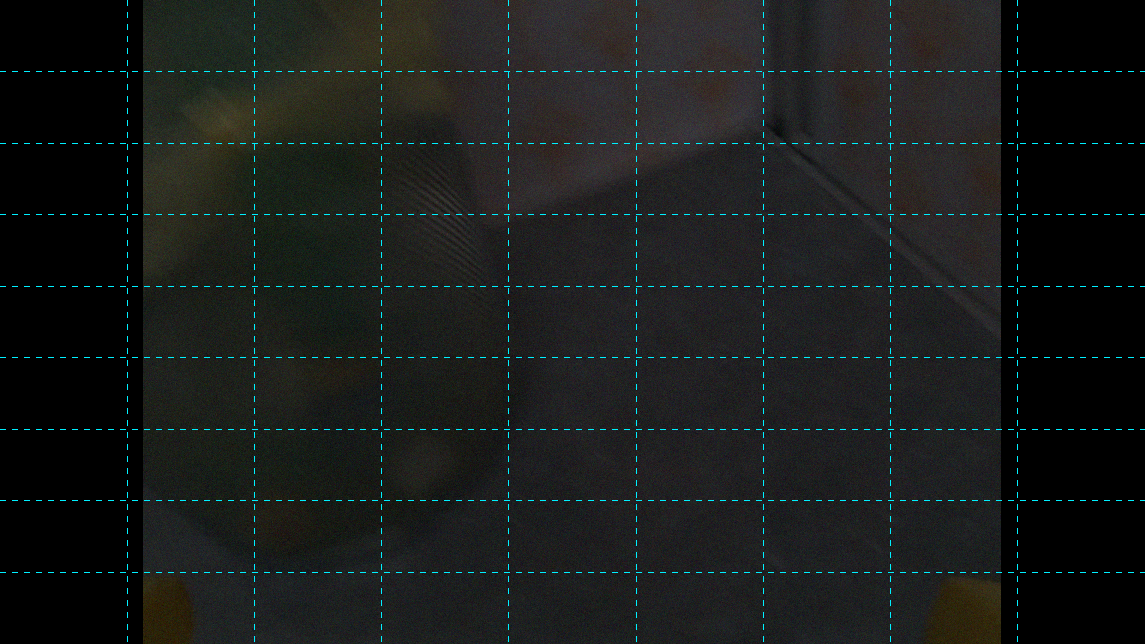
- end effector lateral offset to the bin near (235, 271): left 10 cm
